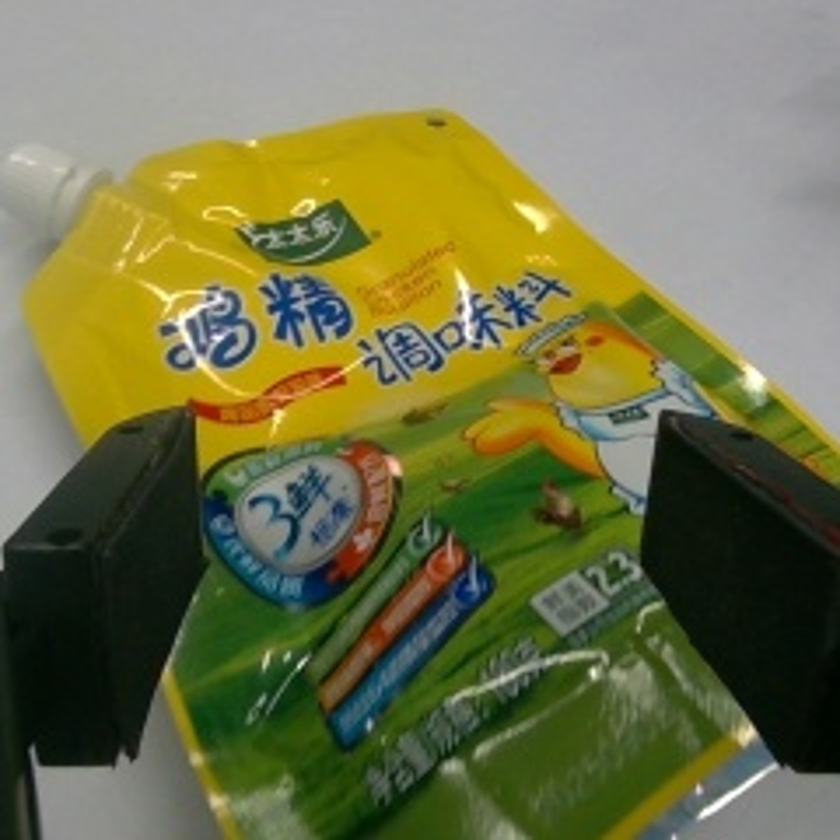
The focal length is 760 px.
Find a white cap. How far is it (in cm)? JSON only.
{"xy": [47, 183], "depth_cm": 18.5}
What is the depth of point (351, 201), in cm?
21.4
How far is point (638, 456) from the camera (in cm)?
13.6
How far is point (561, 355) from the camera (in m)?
0.17
